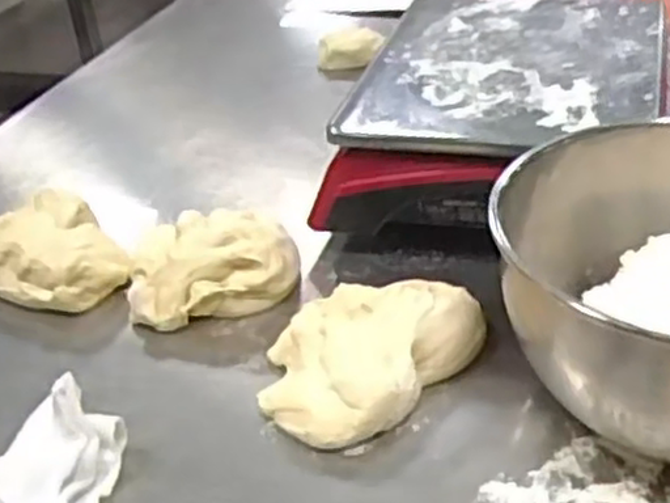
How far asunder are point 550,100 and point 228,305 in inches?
10.56

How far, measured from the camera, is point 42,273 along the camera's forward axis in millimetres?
648

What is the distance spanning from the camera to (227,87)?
3.619 ft

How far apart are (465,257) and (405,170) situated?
89 mm

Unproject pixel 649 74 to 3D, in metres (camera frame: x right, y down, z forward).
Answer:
(0.228, -0.128, 0.656)

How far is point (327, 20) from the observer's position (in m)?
1.14

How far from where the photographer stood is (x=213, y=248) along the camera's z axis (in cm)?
62.7

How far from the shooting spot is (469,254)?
0.68m

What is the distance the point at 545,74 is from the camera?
2.239 ft

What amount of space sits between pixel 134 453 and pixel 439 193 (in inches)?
10.56

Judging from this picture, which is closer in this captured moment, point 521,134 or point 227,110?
point 521,134

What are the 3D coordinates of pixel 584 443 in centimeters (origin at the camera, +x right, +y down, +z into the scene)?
(13.9, 10.7, 50.4)

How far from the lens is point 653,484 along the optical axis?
0.48 meters

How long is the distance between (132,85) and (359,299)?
609mm

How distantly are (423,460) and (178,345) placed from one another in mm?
201

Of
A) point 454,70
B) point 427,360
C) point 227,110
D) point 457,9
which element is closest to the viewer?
point 427,360

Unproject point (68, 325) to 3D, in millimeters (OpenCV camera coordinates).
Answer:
(-192, 53, 662)

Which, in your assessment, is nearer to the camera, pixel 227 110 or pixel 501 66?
pixel 501 66

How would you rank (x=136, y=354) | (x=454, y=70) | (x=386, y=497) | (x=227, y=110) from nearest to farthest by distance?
(x=386, y=497) < (x=136, y=354) < (x=454, y=70) < (x=227, y=110)

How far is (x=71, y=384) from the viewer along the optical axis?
0.53 meters

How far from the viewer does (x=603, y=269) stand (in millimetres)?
586

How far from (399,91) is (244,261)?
173 mm

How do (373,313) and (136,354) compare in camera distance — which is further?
(136,354)
